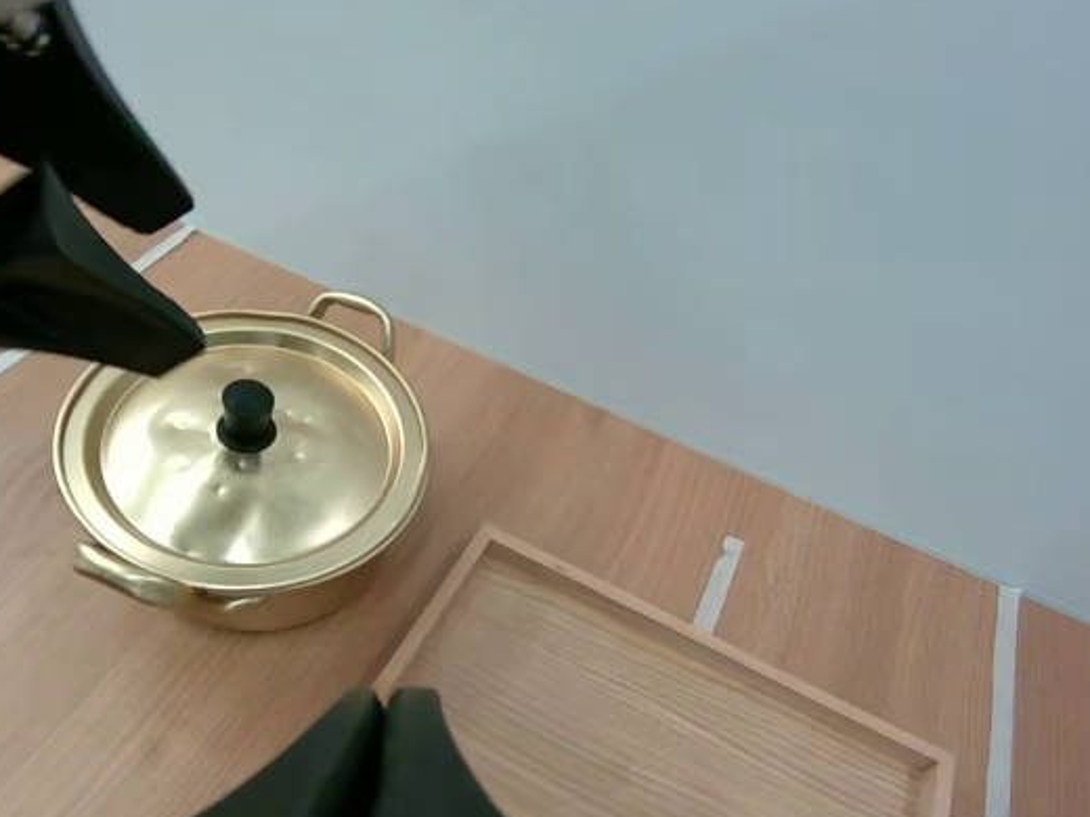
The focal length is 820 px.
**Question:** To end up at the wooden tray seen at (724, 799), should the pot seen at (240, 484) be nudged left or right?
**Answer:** right

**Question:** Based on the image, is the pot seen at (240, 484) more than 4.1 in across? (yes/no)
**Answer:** yes

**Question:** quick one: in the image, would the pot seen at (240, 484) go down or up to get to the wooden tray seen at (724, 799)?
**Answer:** down

